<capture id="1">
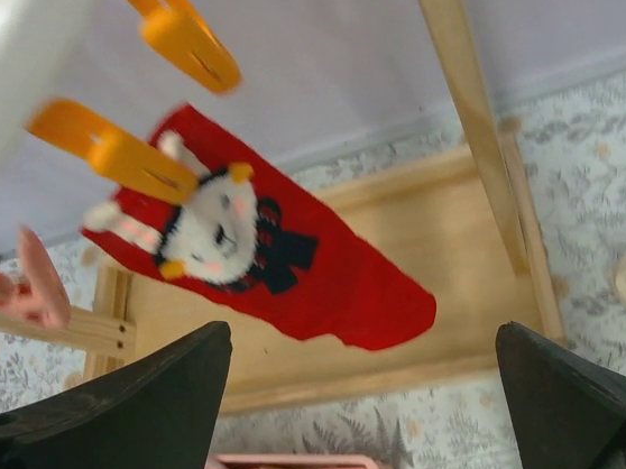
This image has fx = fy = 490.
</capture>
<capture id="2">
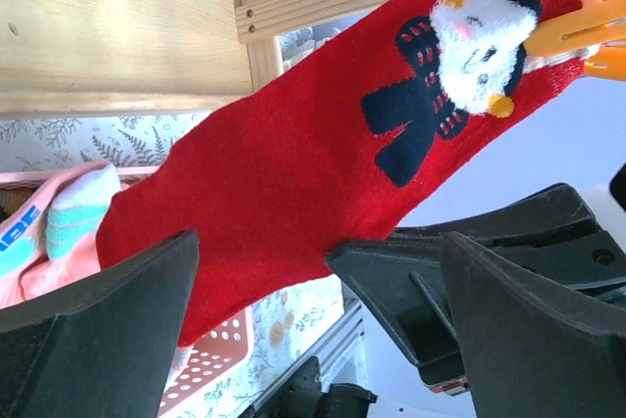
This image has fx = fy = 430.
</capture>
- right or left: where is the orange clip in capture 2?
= right
